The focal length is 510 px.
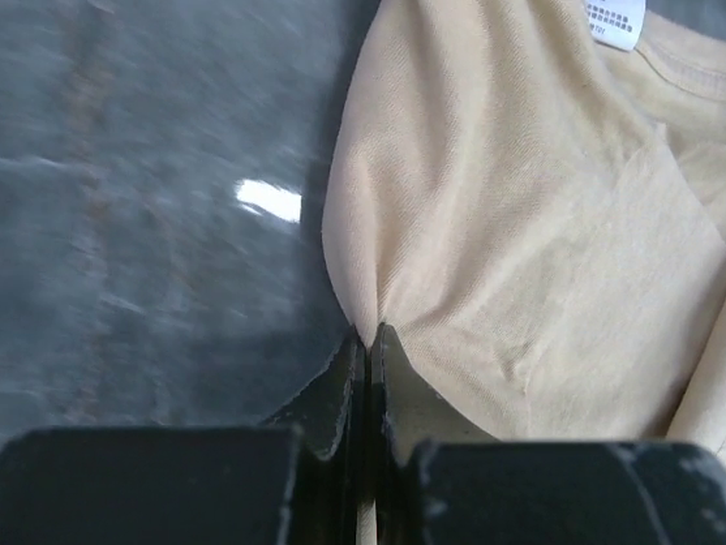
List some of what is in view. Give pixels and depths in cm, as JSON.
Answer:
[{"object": "white label", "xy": [611, 1], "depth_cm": 16.4}]

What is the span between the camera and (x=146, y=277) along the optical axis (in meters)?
0.130

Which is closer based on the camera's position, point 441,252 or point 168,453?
point 168,453

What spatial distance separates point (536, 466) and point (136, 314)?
0.119 m

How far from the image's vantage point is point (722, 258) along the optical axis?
0.201 metres

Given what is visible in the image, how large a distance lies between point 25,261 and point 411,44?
11.3 cm

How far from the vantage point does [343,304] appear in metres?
0.144

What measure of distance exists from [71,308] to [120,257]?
0.017 m

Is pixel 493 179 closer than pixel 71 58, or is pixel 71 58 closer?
pixel 71 58

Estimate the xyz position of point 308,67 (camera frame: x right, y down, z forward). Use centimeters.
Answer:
(-1.5, -5.6, 14.0)

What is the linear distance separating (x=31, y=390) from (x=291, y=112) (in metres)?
0.095

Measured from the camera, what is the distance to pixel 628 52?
173 mm

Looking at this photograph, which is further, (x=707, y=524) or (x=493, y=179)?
(x=493, y=179)

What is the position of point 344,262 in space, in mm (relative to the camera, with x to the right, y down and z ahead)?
(-5, -3, 139)

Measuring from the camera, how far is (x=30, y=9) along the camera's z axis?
115 mm

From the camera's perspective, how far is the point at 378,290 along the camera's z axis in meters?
0.143

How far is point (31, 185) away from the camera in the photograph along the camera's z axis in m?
0.119

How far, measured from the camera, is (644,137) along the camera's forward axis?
176 millimetres
